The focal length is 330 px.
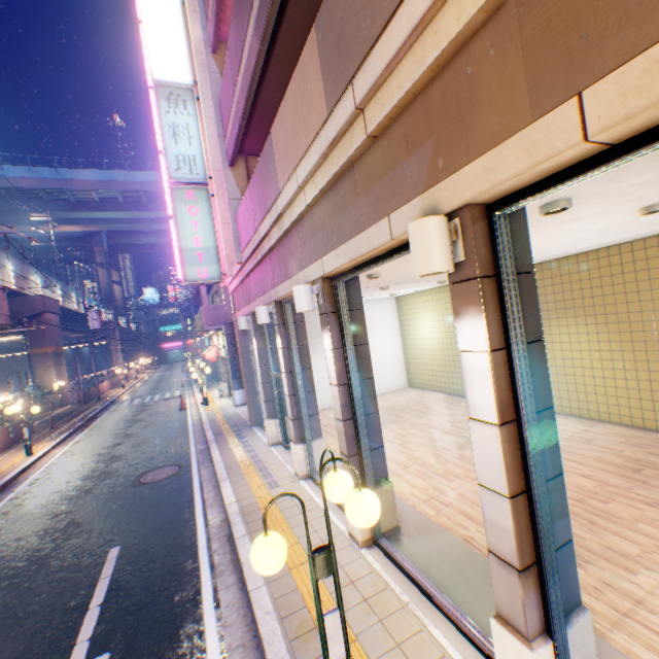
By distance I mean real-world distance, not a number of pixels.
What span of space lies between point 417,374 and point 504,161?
13646mm

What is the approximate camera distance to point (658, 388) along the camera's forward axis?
7418mm

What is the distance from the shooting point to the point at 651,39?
1.46m

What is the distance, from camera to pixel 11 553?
6832mm

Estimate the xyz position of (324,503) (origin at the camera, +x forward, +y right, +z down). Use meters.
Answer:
(2.74, -0.04, 1.44)

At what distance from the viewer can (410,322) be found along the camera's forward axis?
49.4ft

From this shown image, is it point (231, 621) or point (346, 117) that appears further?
point (231, 621)

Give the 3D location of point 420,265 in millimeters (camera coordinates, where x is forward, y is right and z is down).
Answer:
(2434, 673, -475)

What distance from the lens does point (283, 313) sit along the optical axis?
7.82m

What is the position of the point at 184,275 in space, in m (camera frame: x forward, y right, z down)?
(11.38, -4.99, -1.87)

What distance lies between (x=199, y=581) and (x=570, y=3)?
7451mm

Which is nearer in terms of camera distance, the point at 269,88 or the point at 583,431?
the point at 269,88

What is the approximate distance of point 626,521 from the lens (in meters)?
4.85

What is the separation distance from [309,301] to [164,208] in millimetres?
51182

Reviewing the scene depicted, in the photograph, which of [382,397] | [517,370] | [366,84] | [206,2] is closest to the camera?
[517,370]

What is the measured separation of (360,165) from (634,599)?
569cm

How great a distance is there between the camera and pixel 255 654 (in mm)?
3861

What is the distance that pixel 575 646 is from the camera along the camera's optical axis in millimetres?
2680

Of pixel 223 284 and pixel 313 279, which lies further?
pixel 223 284

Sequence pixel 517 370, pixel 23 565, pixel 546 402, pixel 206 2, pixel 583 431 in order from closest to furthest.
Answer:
1. pixel 517 370
2. pixel 546 402
3. pixel 23 565
4. pixel 583 431
5. pixel 206 2

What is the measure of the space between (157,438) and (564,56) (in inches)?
644

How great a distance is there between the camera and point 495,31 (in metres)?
2.08

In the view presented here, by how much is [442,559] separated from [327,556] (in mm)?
2868
